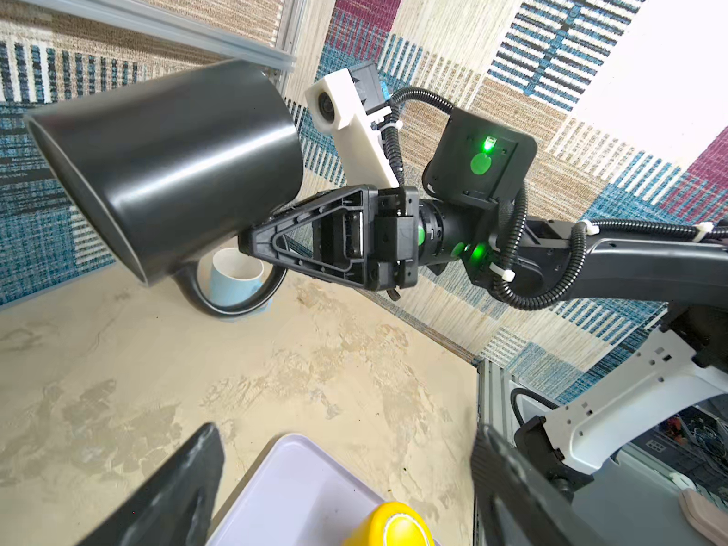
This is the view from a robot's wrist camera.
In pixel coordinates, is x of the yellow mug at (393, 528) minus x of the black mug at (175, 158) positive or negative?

Positive

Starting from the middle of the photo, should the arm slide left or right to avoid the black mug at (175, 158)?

Right

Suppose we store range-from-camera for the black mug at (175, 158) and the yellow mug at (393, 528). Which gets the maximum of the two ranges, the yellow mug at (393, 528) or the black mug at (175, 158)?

The yellow mug

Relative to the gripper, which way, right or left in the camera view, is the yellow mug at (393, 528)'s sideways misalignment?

Right

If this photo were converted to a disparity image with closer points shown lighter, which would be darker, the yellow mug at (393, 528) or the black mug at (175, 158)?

The yellow mug

